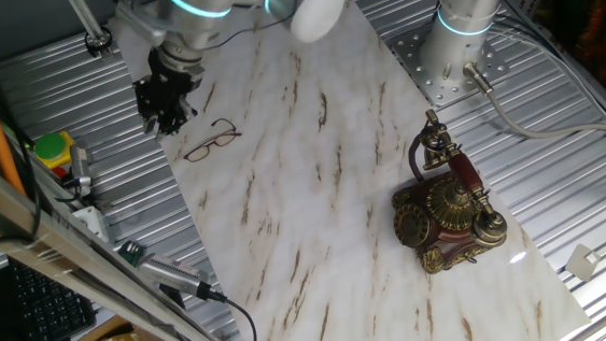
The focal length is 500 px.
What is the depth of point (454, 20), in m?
1.065
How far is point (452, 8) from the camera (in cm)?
104.3
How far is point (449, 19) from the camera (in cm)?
107.3
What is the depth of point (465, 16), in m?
1.042
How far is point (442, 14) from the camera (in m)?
1.084
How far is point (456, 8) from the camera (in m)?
1.035
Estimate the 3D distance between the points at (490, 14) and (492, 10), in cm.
1.2
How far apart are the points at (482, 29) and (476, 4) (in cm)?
9.1
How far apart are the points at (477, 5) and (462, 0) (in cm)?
3.2
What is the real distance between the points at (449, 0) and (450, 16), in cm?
3.8
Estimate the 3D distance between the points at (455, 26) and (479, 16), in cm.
5.6
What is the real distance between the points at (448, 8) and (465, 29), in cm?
6.1
